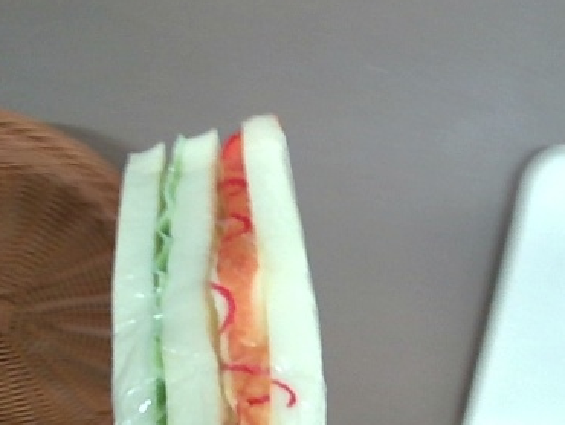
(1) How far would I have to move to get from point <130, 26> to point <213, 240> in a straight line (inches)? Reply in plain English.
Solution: The actual distance between point <130, 26> and point <213, 240> is close to 12.8 in.
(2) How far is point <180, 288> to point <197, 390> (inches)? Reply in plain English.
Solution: From point <180, 288> to point <197, 390> it is 1.0 in.
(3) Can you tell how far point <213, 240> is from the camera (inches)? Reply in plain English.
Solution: Relative to the camera, point <213, 240> sits at a depth of 5.8 in.
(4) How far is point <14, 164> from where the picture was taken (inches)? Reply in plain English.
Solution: The camera is separated from point <14, 164> by 16.4 in.
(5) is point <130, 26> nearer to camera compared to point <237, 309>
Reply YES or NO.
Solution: NO
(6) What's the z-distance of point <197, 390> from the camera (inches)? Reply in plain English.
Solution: Point <197, 390> lies at roughly 5.0 in from the camera.
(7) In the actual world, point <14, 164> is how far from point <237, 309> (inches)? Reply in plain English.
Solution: Straight-line distance, point <14, 164> to point <237, 309>: 13.2 in.
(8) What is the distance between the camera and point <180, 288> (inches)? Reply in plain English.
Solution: From the viewpoint of this photo, point <180, 288> is 5.5 in away.
